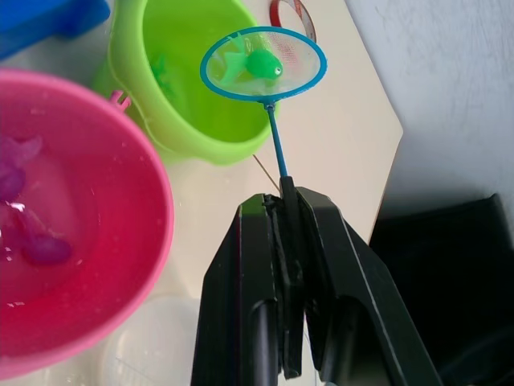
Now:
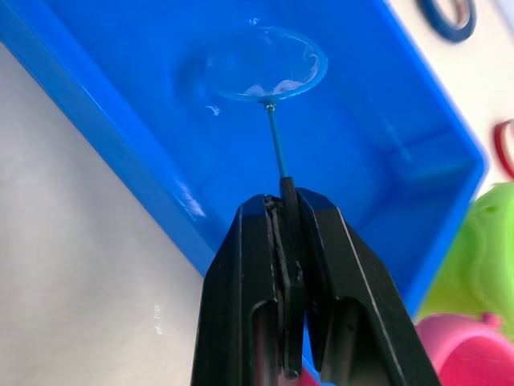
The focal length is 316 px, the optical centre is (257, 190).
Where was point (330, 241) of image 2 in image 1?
on the gripper
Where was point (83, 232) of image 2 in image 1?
out of view
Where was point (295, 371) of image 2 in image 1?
on the gripper
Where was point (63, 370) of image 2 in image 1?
out of view
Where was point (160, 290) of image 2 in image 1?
out of view
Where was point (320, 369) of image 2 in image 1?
on the gripper
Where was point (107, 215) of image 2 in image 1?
out of view
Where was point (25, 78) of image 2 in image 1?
out of view
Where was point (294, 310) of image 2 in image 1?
on the gripper
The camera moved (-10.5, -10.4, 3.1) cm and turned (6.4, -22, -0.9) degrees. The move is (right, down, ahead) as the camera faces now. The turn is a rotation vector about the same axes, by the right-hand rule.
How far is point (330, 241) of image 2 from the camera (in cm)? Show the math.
In image 1: it moves with the camera, so can't triangulate
Depth: about 6.6 cm
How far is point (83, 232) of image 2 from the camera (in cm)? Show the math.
In image 1: out of view, so can't triangulate
Depth: about 16.5 cm
